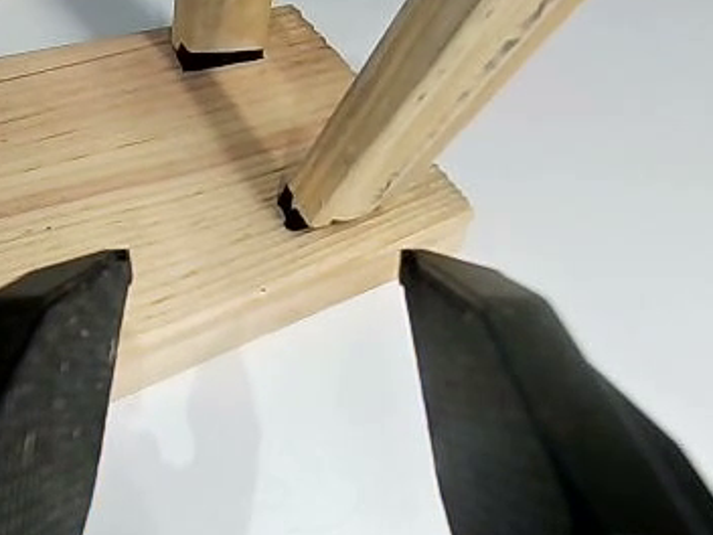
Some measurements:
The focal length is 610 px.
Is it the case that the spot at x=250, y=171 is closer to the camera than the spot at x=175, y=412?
no
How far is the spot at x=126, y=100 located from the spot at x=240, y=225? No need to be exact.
Around 67 millimeters, point to point.
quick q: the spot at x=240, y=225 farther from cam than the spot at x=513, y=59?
yes
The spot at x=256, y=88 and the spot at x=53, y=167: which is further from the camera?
The spot at x=256, y=88 is deeper.
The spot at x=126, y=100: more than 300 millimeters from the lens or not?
no
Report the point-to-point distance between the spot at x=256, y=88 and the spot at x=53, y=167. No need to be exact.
Looks like 79 millimeters.
